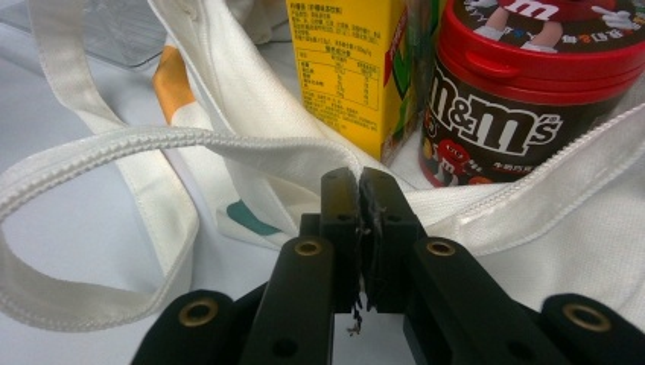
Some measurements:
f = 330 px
How far away does point (338, 215) sit from the point where this was shot (centimetres)?
Answer: 7.9 centimeters.
Distance of point (213, 282) from the lens (centimetres)?
Answer: 13.7 centimeters.
How far is point (230, 216) from where the picture was taken (centimetres)?
Answer: 14.8 centimeters.
Distance between point (230, 216) and point (338, 215) please
Use centimetres.
Answer: 8.2 centimeters.
how far away is point (209, 242) from the camera in this shot
Use centimetres.
Answer: 14.9 centimeters.
Find the distance between point (444, 142) and the camera. Use centimetres.
Answer: 13.2 centimeters.
